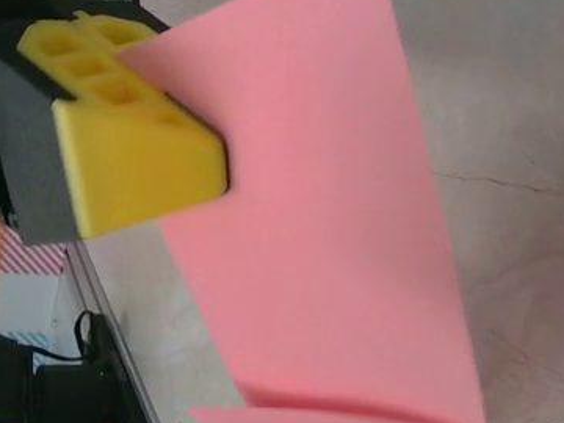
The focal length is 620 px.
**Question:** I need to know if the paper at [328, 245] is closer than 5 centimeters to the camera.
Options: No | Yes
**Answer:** No

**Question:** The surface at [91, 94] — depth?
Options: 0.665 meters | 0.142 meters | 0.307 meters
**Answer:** 0.142 meters

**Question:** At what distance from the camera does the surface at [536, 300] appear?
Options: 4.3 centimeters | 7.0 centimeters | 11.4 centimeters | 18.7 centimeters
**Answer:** 18.7 centimeters

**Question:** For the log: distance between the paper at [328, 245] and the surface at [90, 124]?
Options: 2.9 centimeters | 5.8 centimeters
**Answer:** 5.8 centimeters

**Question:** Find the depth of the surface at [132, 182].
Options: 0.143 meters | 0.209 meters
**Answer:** 0.143 meters

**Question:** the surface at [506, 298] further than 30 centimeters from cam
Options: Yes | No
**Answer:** No

